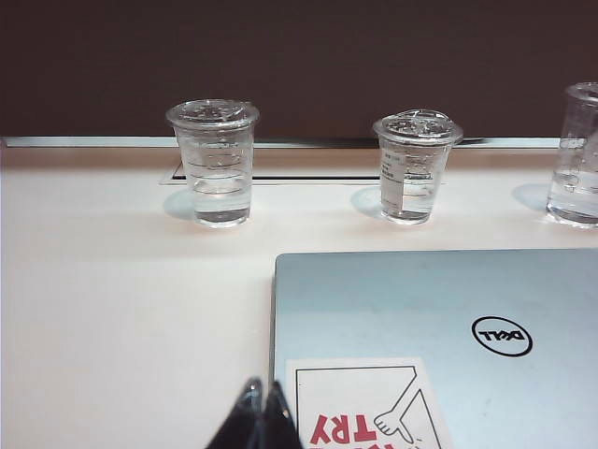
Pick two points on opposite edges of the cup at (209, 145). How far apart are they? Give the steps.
Actual size ≈ 14.0 cm
Edges: (204, 224), (213, 99)
Apparent size = √((213 - 204)² + (224 - 99)²) = 125 px
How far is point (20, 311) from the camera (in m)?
0.356
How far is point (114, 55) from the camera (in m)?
0.644
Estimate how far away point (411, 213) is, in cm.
48.8
